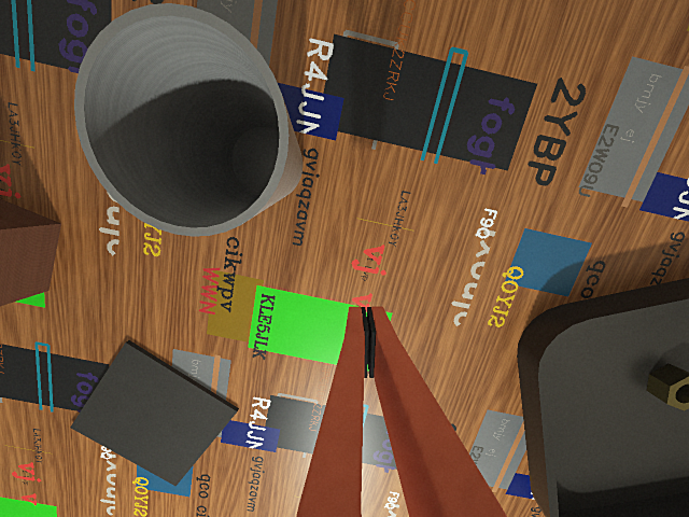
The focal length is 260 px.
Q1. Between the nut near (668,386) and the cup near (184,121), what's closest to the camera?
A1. Of the nut near (668,386) and the cup near (184,121), the shallower in depth is the cup.

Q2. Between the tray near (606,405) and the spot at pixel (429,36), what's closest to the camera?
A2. Of the tray near (606,405) and the spot at pixel (429,36), the shallower in depth is the spot at pixel (429,36).

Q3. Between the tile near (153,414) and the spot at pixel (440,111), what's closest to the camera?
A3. Of the tile near (153,414) and the spot at pixel (440,111), the shallower in depth is the spot at pixel (440,111).

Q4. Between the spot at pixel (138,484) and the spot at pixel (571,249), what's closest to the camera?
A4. Of the spot at pixel (138,484) and the spot at pixel (571,249), the shallower in depth is the spot at pixel (571,249).

